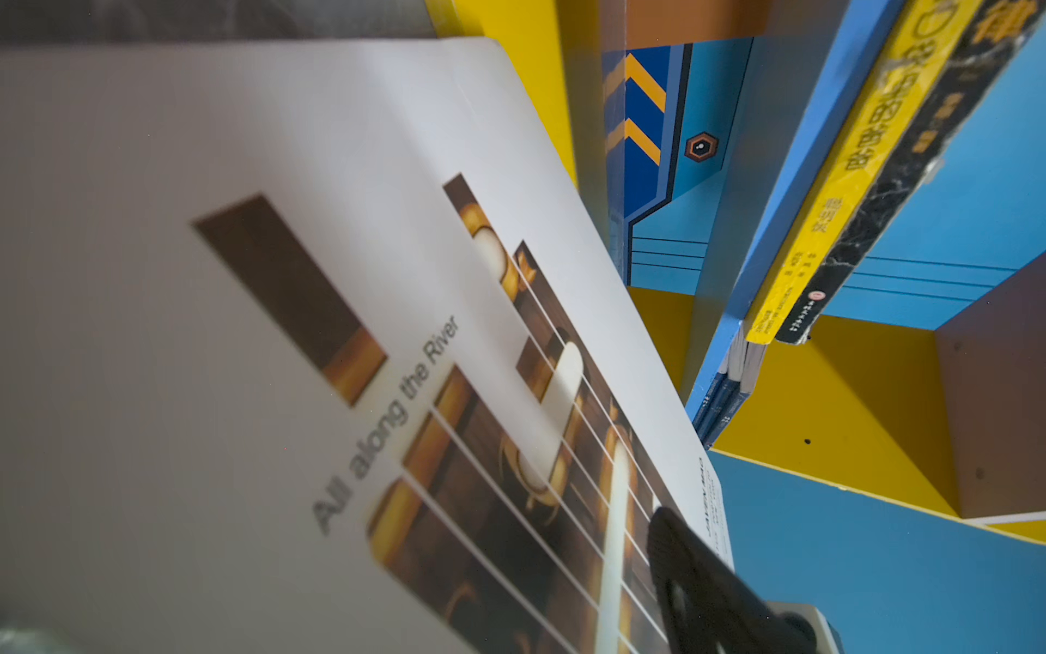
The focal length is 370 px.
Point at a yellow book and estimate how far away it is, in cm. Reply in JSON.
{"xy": [931, 23], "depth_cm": 9.3}
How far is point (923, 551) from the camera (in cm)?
60.8
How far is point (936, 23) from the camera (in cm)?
9.2
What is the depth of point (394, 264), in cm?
7.0
